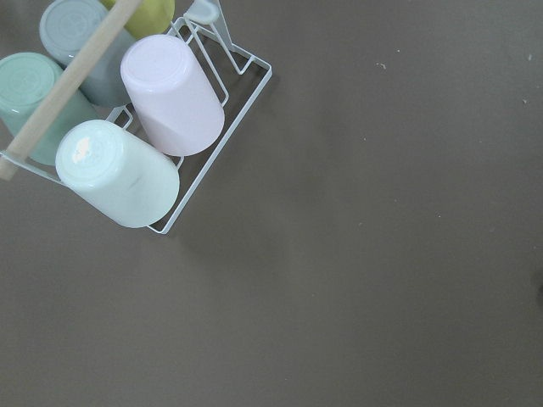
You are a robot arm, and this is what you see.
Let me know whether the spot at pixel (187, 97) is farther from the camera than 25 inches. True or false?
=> False.
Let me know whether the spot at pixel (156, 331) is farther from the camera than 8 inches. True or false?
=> True.
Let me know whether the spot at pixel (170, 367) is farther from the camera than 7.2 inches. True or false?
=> True.
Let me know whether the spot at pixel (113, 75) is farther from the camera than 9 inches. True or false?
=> True.
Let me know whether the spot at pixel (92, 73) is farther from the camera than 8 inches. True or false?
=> True.
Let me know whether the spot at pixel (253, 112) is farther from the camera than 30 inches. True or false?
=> False.
